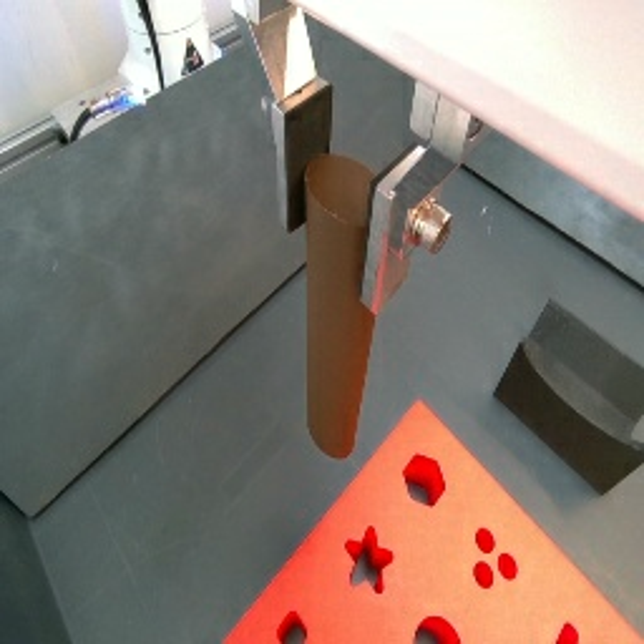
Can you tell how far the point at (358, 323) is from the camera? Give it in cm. 17.2 cm.
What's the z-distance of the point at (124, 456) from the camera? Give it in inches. 15.6 in.
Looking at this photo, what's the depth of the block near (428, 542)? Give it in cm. 30.9 cm.
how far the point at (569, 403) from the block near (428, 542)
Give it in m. 0.167 m.
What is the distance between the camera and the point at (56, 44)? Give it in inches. 26.3 in.
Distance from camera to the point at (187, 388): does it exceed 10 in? Yes.
